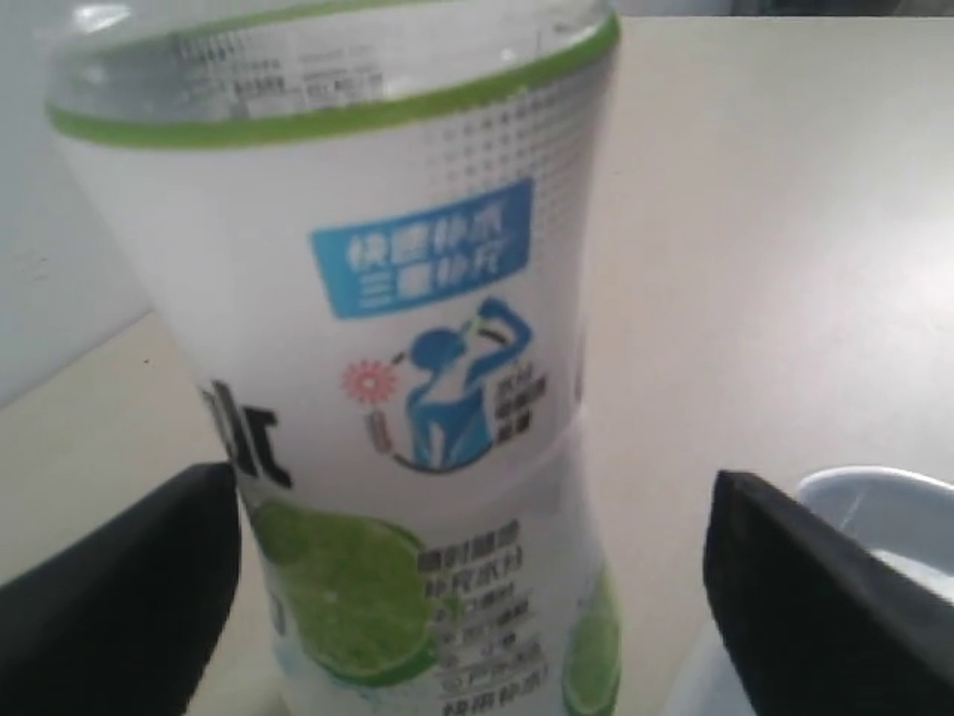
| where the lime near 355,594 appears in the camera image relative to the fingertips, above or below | Below. |
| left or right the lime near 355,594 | Left. |
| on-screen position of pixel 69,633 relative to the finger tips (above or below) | Below. |
